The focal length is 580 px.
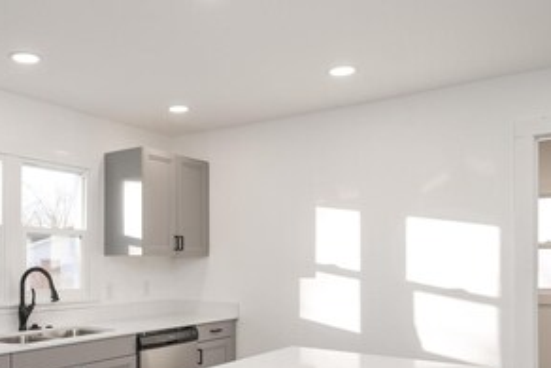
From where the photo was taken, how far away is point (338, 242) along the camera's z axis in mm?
4214

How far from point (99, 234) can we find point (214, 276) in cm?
106

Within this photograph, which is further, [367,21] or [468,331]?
[468,331]

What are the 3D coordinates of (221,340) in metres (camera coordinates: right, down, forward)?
(-0.42, 1.22, 4.38)

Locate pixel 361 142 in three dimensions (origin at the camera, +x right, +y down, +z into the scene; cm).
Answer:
(56, -26, 423)

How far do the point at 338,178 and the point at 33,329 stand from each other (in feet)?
7.69

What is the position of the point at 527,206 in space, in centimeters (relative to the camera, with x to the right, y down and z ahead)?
(140, 16, 365)

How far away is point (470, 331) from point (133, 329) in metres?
2.10

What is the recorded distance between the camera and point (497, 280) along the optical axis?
3.68 meters

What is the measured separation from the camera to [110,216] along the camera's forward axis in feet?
13.7

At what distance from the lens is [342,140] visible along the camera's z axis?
4.30 meters

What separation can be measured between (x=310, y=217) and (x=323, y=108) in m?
0.79

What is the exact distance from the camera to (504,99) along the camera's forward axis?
3.80 meters

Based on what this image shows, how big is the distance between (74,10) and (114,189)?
6.21 feet

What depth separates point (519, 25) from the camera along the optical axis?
304 cm

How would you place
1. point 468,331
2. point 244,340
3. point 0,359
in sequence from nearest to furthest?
point 0,359
point 468,331
point 244,340

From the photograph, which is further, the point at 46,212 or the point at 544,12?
the point at 46,212

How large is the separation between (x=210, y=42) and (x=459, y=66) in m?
1.47

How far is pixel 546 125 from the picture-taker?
3.65 m

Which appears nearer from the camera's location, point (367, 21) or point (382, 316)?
point (367, 21)

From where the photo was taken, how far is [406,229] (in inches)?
157

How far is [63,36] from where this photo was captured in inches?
109

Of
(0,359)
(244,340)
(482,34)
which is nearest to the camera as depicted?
(0,359)
